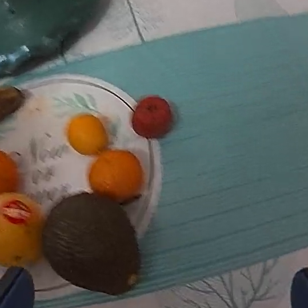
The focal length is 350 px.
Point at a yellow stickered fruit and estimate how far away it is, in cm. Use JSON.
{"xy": [9, 229], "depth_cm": 20.9}
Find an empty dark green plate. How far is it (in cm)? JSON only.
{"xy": [18, 14], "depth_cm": 36.3}
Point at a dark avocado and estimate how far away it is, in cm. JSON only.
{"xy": [92, 243], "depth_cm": 20.1}
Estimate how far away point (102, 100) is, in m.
0.304
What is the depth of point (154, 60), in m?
0.318
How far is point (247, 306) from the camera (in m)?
0.223
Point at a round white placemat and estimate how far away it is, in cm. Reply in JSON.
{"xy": [103, 94], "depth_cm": 30.6}
